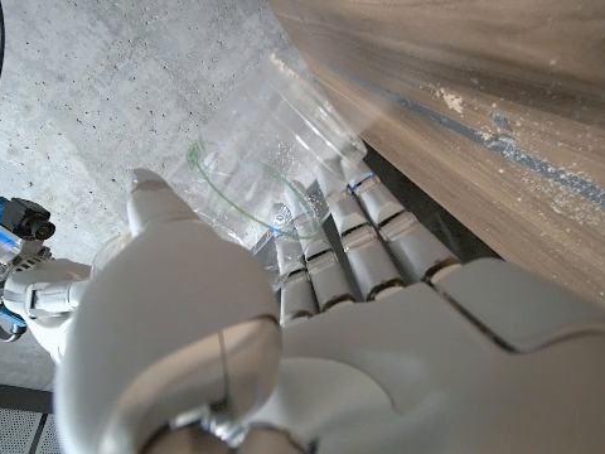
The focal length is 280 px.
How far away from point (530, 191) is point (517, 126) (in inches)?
2.85

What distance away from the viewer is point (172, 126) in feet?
2.44

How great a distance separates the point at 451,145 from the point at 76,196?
906mm

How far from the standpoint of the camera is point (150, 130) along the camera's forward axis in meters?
0.73

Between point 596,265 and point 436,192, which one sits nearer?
point 596,265

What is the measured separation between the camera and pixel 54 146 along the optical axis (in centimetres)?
68.0

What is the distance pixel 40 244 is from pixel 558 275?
54.7 cm

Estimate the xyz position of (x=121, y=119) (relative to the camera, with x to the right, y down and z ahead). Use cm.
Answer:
(-45.6, -24.8, 69.6)

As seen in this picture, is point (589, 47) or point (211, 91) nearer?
point (589, 47)

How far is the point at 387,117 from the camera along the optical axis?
0.46 metres

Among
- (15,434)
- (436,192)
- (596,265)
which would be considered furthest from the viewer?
(15,434)

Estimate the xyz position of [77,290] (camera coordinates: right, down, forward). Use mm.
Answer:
(-162, 42, 195)

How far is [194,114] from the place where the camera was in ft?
2.44

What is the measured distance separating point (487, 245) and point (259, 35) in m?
0.66

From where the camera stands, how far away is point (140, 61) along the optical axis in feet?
2.12

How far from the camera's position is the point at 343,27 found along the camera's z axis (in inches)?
14.20

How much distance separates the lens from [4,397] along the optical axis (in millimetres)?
1007

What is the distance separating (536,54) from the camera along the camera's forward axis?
0.523 ft

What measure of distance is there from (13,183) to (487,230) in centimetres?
105.1

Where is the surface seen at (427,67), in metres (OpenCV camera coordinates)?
(0.112, -0.131, 0.258)

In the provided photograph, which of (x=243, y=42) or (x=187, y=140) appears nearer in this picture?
(x=243, y=42)

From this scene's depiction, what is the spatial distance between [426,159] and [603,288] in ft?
0.78

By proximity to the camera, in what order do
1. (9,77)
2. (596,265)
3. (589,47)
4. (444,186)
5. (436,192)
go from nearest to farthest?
(589,47)
(596,265)
(444,186)
(436,192)
(9,77)
